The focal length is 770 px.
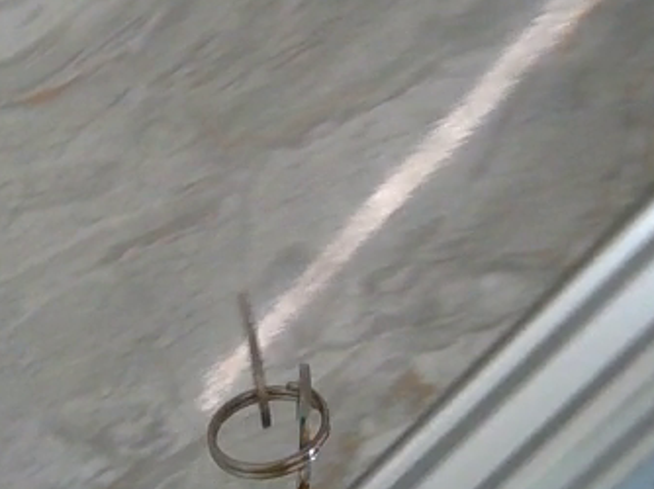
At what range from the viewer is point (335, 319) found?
0.280m

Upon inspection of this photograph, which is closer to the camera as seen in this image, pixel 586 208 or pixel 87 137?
pixel 87 137

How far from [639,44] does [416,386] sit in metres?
0.145

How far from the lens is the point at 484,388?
0.989 feet

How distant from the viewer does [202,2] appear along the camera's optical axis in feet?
0.774

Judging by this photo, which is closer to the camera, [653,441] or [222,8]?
[222,8]

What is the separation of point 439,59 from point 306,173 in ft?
0.188

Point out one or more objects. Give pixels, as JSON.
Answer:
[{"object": "thin key", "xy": [300, 466]}]

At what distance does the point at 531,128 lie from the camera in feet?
0.881

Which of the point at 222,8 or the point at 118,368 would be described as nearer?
the point at 222,8

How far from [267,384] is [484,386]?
0.085 meters

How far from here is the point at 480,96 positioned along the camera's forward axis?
0.859 feet

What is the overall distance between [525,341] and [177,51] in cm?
16.7

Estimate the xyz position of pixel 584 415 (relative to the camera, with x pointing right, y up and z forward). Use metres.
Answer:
(0.104, -0.070, 0.315)

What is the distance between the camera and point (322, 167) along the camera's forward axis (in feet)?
0.854

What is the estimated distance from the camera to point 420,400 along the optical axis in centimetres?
29.9

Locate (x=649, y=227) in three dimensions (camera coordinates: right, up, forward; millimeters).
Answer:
(119, 6, 290)

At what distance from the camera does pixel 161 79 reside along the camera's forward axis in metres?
0.241
